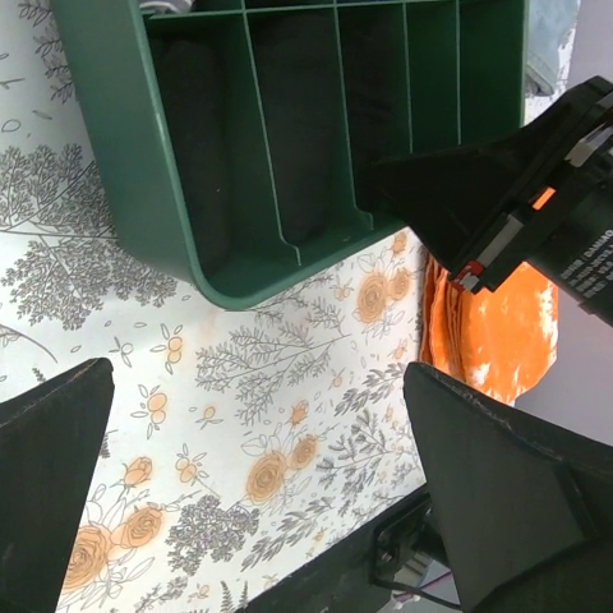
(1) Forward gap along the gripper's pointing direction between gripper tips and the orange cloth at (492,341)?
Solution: Approx. 0.209 m.
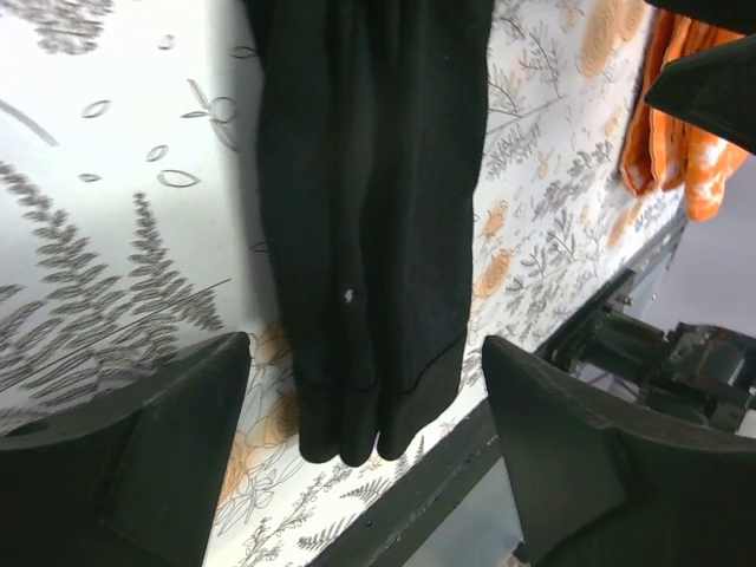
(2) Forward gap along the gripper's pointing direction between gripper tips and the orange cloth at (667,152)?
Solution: Approx. 0.215 m.
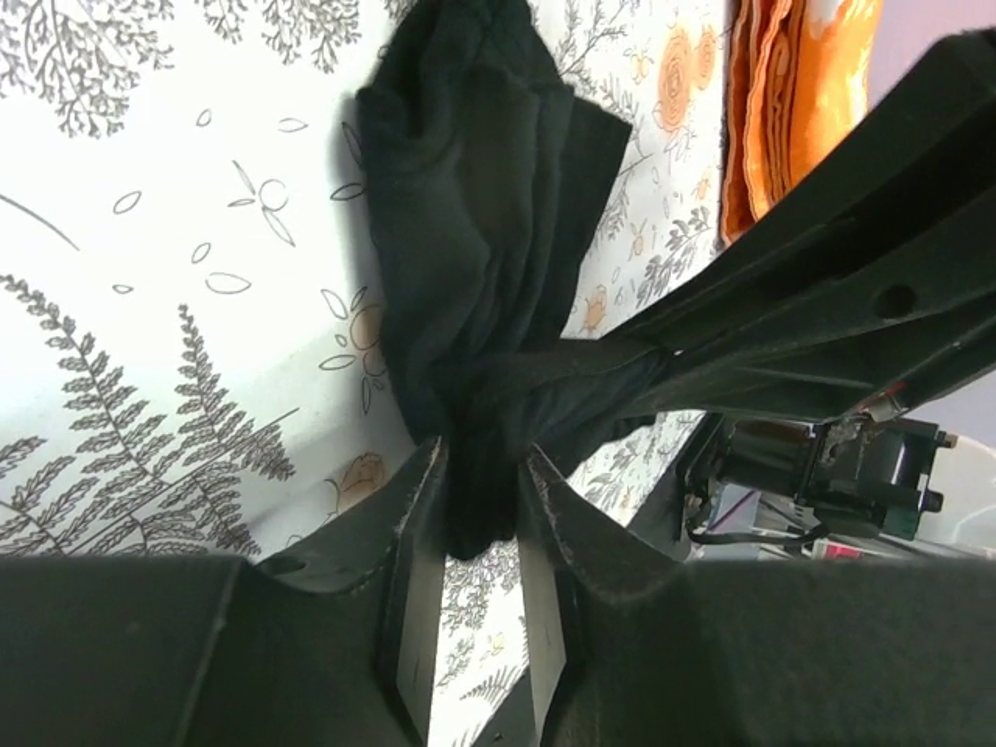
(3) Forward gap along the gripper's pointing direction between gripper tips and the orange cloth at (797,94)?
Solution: Approx. 0.260 m.
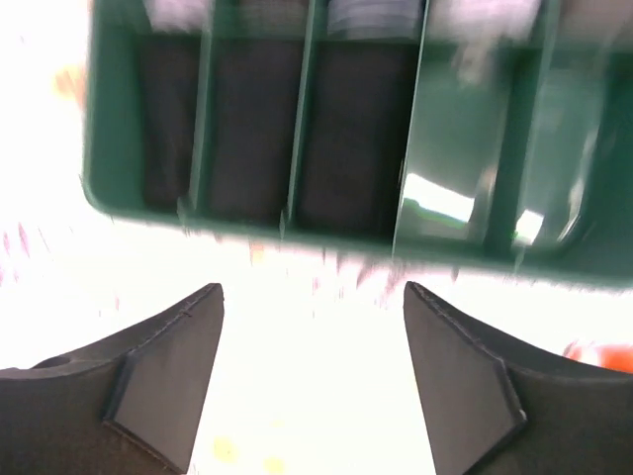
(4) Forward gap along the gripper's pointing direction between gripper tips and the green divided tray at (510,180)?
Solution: Approx. 0.085 m.
